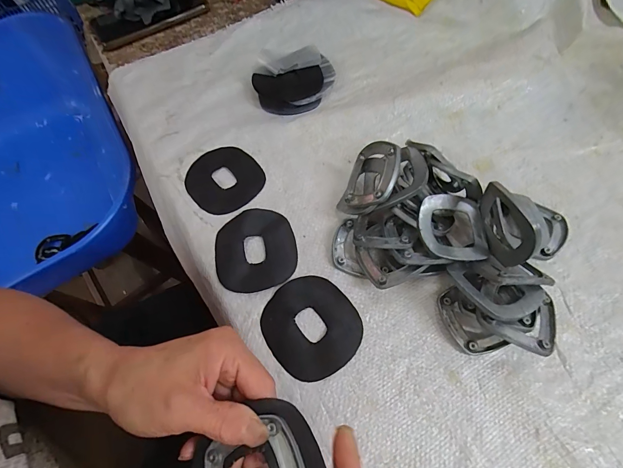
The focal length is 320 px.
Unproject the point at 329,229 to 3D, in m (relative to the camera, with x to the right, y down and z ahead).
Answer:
(0.018, -0.004, 0.316)

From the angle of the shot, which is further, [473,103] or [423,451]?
[473,103]

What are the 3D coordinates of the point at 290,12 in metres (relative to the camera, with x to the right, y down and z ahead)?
(-0.031, -0.323, 0.475)

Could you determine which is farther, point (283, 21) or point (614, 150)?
point (283, 21)

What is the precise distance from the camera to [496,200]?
26.6 centimetres

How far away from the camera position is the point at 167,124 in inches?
15.23

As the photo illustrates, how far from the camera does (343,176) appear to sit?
34.3 cm

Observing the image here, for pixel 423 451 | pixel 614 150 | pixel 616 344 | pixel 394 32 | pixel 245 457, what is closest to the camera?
pixel 245 457

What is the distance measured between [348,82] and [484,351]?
333 millimetres

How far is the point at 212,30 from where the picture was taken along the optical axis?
471 mm

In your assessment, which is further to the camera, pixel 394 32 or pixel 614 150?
pixel 394 32

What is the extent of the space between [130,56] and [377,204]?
42.4 centimetres

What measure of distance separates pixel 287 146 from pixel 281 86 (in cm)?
8.2

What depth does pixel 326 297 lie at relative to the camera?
0.941 ft

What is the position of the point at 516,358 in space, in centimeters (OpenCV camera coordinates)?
(16.2, 9.8, 25.6)

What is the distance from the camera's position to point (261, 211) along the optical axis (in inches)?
12.78

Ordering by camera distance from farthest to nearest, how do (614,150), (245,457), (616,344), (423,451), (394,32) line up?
(394,32), (614,150), (616,344), (423,451), (245,457)

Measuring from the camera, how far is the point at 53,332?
22.1 centimetres

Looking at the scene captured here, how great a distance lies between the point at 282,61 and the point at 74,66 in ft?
1.830

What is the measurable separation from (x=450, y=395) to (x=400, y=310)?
72mm

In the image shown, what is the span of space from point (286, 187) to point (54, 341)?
0.227 m

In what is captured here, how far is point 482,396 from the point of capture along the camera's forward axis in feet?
0.810

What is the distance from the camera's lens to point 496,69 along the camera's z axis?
15.04 inches
